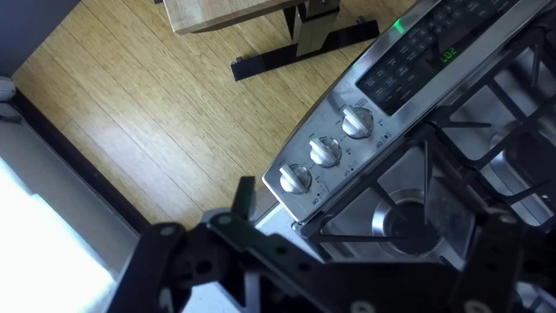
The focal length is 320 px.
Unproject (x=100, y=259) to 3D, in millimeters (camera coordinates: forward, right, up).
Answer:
(1213, -685, -388)

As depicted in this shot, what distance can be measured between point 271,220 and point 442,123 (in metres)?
0.320

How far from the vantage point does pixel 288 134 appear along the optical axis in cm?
150.6

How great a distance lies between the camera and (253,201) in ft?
0.461

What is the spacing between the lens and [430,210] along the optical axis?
15.8 cm

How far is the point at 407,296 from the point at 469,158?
47.9 cm

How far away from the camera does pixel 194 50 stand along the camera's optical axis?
4.819 feet

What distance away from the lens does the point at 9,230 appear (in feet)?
3.290

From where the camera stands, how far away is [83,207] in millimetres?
1424

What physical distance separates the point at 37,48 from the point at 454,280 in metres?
1.945

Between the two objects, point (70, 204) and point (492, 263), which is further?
point (70, 204)

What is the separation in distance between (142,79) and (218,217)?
1.585 m

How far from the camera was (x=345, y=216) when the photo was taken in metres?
0.538

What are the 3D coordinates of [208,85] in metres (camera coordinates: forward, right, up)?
(1.494, -0.336, 0.337)

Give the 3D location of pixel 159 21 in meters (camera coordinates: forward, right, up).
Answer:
(1.459, -0.554, 0.621)

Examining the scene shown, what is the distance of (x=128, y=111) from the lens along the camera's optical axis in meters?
1.547

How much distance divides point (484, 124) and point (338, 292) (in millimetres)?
499

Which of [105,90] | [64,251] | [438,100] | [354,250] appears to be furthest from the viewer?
[105,90]

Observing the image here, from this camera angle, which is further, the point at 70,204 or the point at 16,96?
the point at 16,96

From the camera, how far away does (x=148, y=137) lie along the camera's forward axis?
1.560 m

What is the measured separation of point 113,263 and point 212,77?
2.979 ft

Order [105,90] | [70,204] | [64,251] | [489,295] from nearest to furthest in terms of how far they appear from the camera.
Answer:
1. [489,295]
2. [64,251]
3. [70,204]
4. [105,90]

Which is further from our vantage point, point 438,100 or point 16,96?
point 16,96
